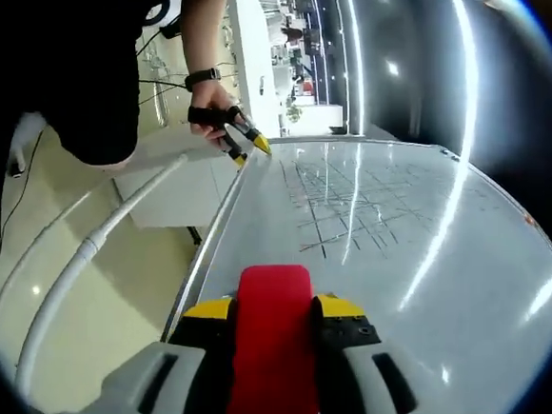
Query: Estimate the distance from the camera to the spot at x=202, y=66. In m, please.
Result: Depth: 0.292 metres.
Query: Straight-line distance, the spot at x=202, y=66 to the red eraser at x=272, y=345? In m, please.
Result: approx 0.420 metres
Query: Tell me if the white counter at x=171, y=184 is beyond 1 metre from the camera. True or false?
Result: false
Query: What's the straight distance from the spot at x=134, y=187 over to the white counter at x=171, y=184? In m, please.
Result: 0.201 metres
